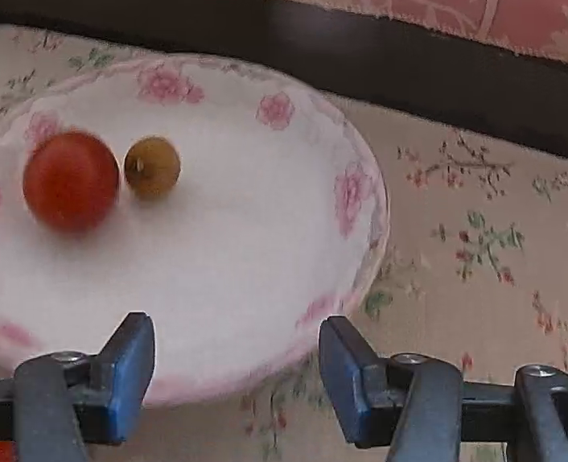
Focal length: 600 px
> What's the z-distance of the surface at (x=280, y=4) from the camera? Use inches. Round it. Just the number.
12
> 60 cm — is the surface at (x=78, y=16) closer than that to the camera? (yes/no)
Yes.
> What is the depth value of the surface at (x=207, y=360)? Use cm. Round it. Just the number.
20
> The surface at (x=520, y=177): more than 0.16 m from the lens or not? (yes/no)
Yes.
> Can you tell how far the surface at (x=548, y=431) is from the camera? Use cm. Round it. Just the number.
7
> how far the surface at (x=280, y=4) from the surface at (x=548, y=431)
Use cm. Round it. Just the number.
27
